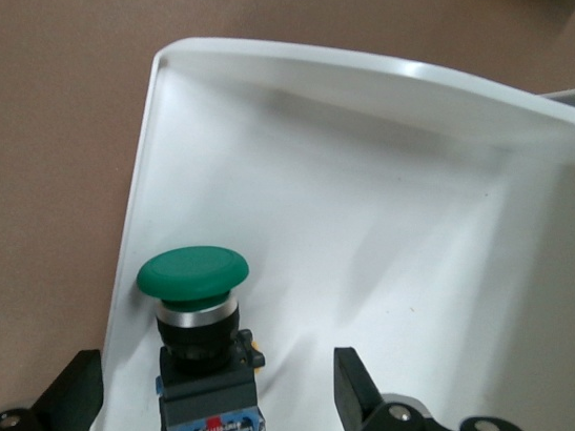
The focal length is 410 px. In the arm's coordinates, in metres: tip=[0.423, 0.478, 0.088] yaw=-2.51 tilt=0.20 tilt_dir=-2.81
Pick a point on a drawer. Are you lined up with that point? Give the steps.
Drawer: at (326, 65)
Going straight down, the gripper lands at: (217, 356)
Gap right in the image ≈ 0.030 m
Gap up in the image ≈ 0.107 m
Image right, in the arm's axes = (cos(yaw), sin(yaw)) = (cos(-2.51), sin(-2.51)) = (-0.807, -0.590)
Image up, in the arm's axes = (-sin(yaw), cos(yaw)) = (0.590, -0.807)
Move = gap right × image right + gap up × image up = 0.030 × (-0.807, -0.590) + 0.107 × (0.590, -0.807) = (0.039, -0.104) m
Target = tip + move = (0.423, 0.478) + (0.039, -0.104) = (0.462, 0.374) m
Distance to move = √(0.039² + (-0.104)²) = 0.111 m
Lined up (within 0.02 m)? 0.111 ≥ 0.02, so no
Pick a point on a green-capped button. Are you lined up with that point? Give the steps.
Green-capped button: at (192, 273)
Going straight down, the gripper lands at: (217, 356)
Gap right in the image ≈ -0.010 m
Gap up in the image ≈ 0.039 m
Image right, in the arm's axes = (cos(yaw), sin(yaw)) = (cos(-2.51), sin(-2.51)) = (-0.807, -0.590)
Image up, in the arm's axes = (-sin(yaw), cos(yaw)) = (0.590, -0.807)
Move = gap right × image right + gap up × image up = -0.010 × (-0.807, -0.590) + 0.039 × (0.590, -0.807) = (0.031, -0.026) m
Target = tip + move = (0.423, 0.478) + (0.031, -0.026) = (0.454, 0.452) m
Distance to move = √(0.031² + (-0.026)²) = 0.040 m
Lined up (within 0.02 m)? 0.040 ≥ 0.02, so no
